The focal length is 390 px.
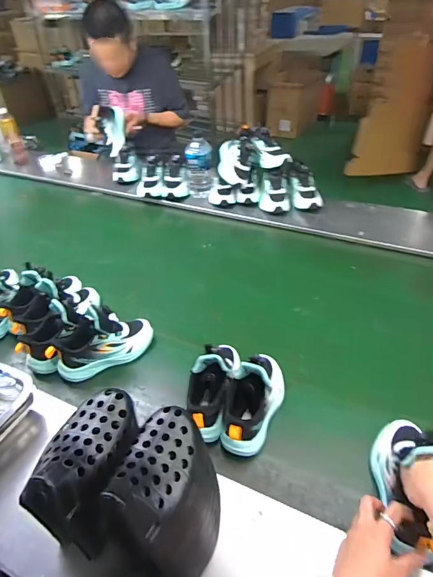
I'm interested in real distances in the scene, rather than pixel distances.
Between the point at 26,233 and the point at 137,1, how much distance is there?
4.478 feet

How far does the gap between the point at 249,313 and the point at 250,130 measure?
0.630 meters

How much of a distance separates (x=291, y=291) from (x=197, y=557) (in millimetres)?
664

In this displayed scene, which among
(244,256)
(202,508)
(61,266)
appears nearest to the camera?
(202,508)

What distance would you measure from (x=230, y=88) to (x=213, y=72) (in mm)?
136

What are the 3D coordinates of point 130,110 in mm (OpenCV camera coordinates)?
(-354, -736, 1630)

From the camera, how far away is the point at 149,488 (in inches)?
16.37

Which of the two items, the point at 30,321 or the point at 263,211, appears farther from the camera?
the point at 263,211

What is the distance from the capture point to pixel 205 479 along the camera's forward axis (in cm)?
49.8

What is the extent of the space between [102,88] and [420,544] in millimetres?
1814

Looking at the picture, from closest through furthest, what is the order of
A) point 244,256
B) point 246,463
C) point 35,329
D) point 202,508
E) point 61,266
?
point 202,508 < point 246,463 < point 35,329 < point 61,266 < point 244,256

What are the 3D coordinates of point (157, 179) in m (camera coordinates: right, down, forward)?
(-0.199, -0.367, 1.332)

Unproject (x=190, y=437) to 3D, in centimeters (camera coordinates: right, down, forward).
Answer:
(-3.2, 18.1, 47.8)

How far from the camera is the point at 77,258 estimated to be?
1157mm

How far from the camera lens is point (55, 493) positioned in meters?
0.391

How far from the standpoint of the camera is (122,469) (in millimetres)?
427

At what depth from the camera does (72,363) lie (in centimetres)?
75.4

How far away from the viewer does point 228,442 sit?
2.104 feet

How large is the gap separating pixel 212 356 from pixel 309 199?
74.4 centimetres

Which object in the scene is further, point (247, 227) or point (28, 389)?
point (247, 227)

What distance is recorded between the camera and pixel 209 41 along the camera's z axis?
1931 mm

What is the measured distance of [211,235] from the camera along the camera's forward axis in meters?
1.330

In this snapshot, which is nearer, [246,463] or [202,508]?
[202,508]
